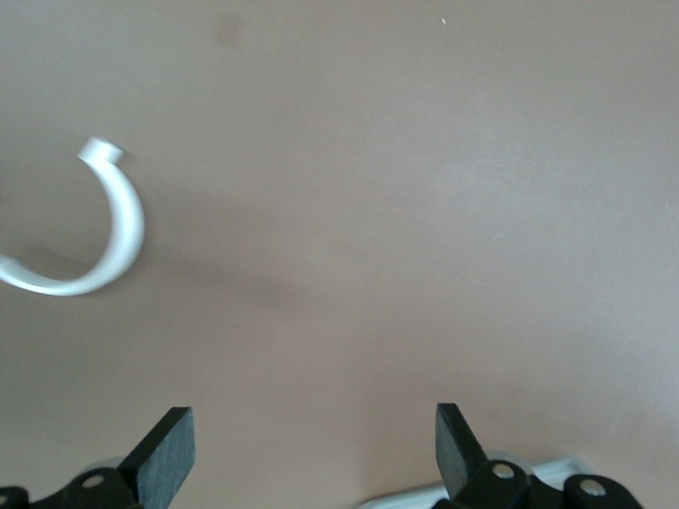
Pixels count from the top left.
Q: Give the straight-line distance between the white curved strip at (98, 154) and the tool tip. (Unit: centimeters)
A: 38.9
